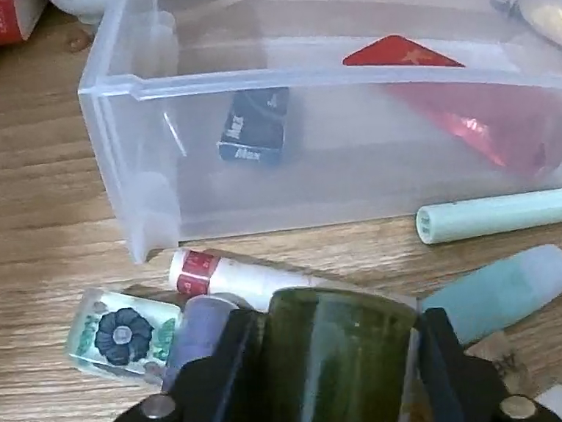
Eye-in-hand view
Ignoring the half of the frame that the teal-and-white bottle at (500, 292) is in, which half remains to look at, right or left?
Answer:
left
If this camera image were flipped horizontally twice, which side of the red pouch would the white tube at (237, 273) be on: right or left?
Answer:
left
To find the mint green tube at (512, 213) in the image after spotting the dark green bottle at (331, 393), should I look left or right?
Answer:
right
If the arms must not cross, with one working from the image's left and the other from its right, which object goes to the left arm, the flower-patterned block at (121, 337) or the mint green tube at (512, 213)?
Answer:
the flower-patterned block
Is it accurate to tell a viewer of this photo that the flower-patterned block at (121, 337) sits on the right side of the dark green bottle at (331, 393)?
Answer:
no
